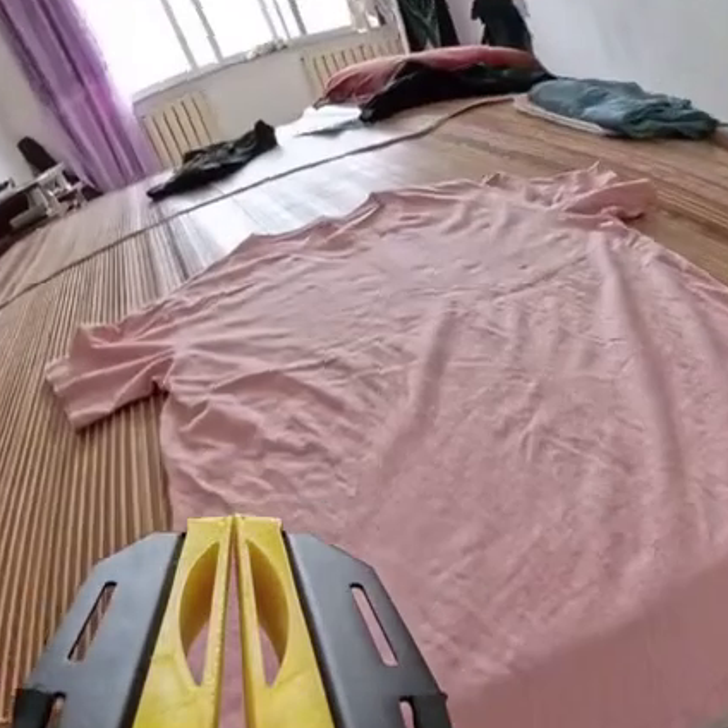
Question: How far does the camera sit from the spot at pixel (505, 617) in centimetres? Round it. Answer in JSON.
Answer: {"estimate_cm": 26}

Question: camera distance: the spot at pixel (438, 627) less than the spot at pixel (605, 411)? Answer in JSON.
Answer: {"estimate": true}

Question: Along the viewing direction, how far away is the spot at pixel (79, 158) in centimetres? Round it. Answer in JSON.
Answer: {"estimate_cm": 391}

